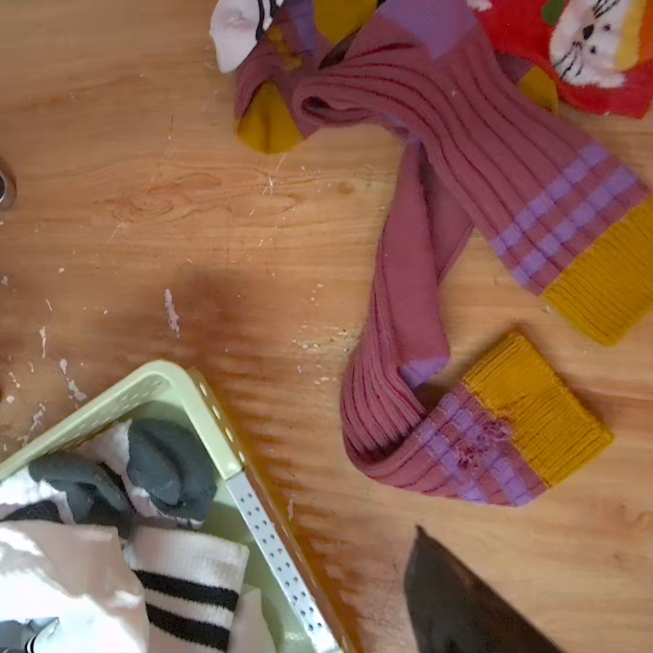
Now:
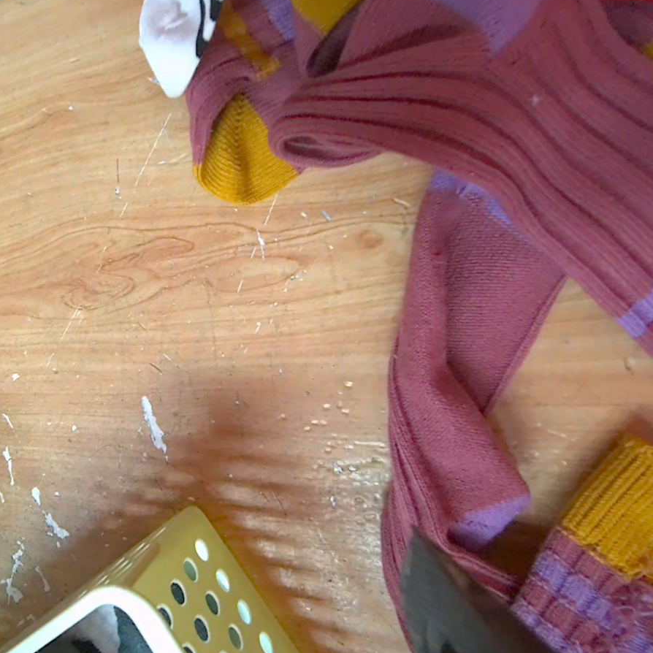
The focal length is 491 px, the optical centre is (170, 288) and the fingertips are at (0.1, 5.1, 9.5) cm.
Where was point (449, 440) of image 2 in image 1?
[409, 311]
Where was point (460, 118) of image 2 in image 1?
[412, 94]
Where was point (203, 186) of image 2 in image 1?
[237, 137]
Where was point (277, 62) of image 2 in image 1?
[299, 61]
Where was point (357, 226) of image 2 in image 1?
[338, 179]
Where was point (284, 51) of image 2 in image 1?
[305, 56]
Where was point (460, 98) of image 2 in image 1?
[412, 83]
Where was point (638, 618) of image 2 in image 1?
[496, 442]
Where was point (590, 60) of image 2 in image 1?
[485, 79]
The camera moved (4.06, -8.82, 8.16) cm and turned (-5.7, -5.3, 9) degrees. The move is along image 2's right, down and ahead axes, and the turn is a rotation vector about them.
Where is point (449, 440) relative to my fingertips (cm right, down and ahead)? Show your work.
Match in image 1: (409, 311)
Lens distortion: small
With the camera's turn undone = (409, 311) rotated by (5.7, 5.3, -9) degrees = (466, 219)
Parallax in y = 219 - 440 = -221 px
Pixels from centre = 219 - 288 = -69 px
Depth = (focal length * move down - pixels from centre * move ahead) / parallax = (491 * (-8.82) - (-69) * 8.16) / (-221) = (-4330.62 - (-563.04)) / (-221) = -3767.58 / (-221) = 17.0 cm
Right of the camera: about 9.6 cm
Down from the camera: about 5.0 cm
Offset = (right, down, depth) - fingertips = (9.6, 5.0, 17.0) - (0.1, 5.1, 9.5) = (9.5, -0.1, 7.5) cm
Would the fingertips close on that exact spot? no
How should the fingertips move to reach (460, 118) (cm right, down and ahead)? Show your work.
Match in image 1: (412, 94)
Lens distortion: small, but non-square pixels can throw off triangulation
Depth by eye: about 14.4 cm
Right of the camera: about 8.5 cm
Down from the camera: about -4.6 cm
Offset = (right, down, depth) - fingertips = (8.5, -4.6, 14.4) - (0.1, 5.1, 9.5) = (8.4, -9.7, 4.9) cm
Would the fingertips close on that exact spot? no
